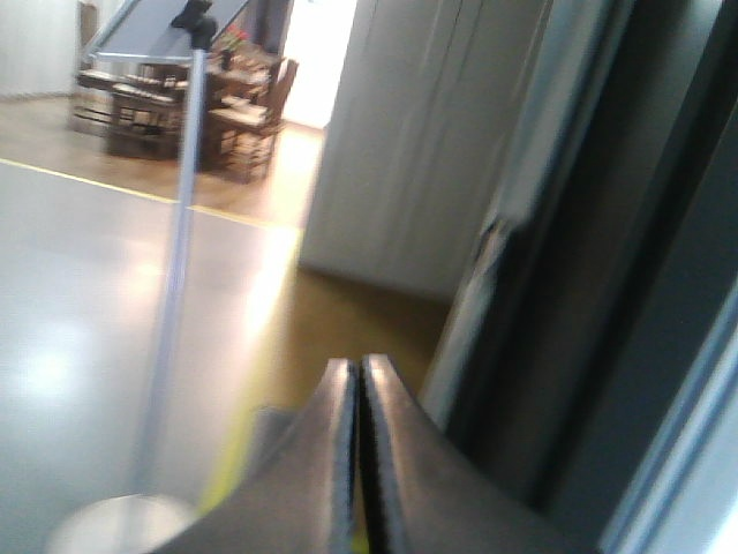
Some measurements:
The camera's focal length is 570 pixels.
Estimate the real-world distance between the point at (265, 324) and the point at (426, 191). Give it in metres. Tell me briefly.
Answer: About 1.16m apart.
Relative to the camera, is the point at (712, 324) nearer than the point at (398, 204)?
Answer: yep
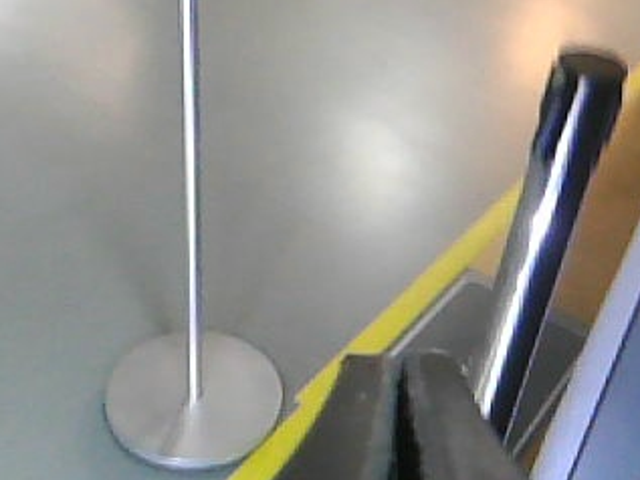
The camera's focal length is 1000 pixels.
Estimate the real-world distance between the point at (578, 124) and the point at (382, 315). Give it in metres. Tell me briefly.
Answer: About 1.00m apart.
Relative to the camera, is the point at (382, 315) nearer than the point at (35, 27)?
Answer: yep
